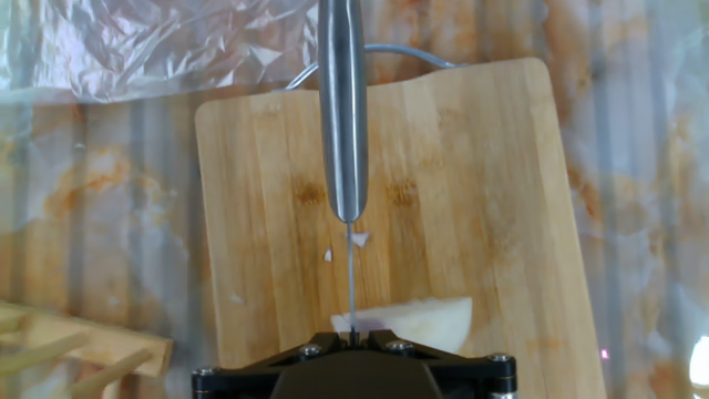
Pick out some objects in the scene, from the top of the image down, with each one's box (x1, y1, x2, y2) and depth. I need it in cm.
wooden cutting board: [197, 59, 605, 398]; 32.6 cm
white onion piece: [352, 233, 371, 248]; 32.4 cm
white onion piece: [331, 298, 472, 354]; 31.0 cm
wooden rack: [0, 301, 173, 399]; 32.2 cm

